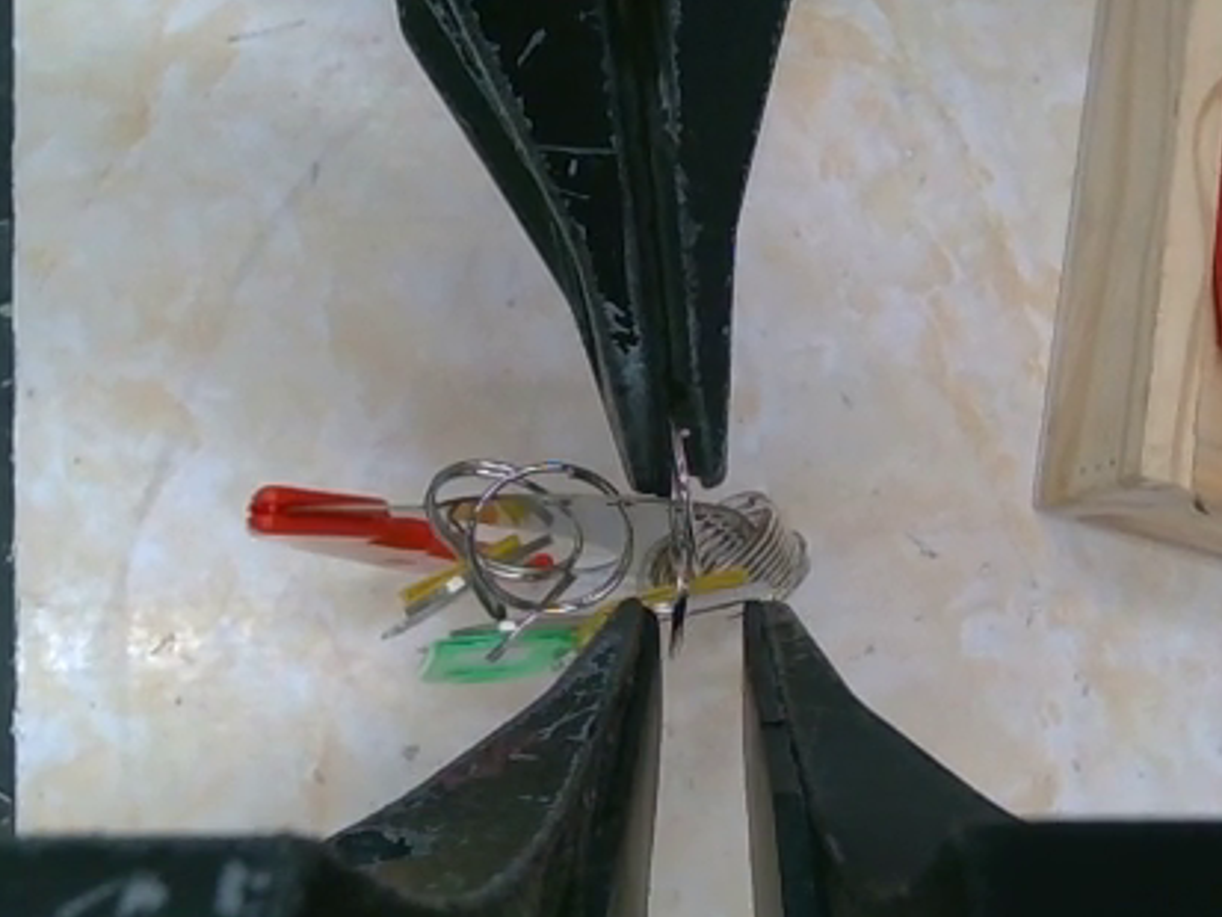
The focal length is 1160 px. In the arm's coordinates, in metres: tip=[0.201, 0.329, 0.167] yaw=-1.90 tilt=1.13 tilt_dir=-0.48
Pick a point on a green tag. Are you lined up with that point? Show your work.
Green tag: at (457, 658)
Where the gripper would land if lowered vertically: (519, 681)
Gap right in the image ~ -0.016 m
Gap up in the image ~ 0.004 m
Image right, in the arm's axes = (cos(yaw), sin(yaw)) = (cos(-1.90), sin(-1.90)) = (-0.323, -0.946)
Image up, in the arm's axes = (-sin(yaw), cos(yaw)) = (0.946, -0.323)
Move = gap right * image right + gap up * image up = -0.016 * (-0.323, -0.946) + 0.004 * (0.946, -0.323) = (0.009, 0.014) m
Target = tip + move = (0.201, 0.329) + (0.009, 0.014) = (0.210, 0.343) m
Distance to move = sqrt(0.009**2 + 0.014**2) = 0.017 m
Lined up (within 0.02 m)? 0.017 < 0.02, so yes
